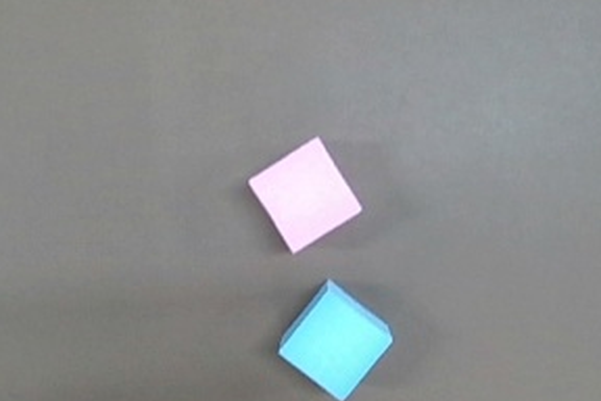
Estimate how far from the lens the pink block at [305, 195] is. [centimeters] 57.8 cm.
Exceeds 3 cm in width: the light blue block at [337, 337]? (Y/N) Y.
The pink block at [305, 195] less wide than 13 cm? (Y/N) Y.
What is the depth value of the light blue block at [337, 337], in centimeters? 58.8 cm.
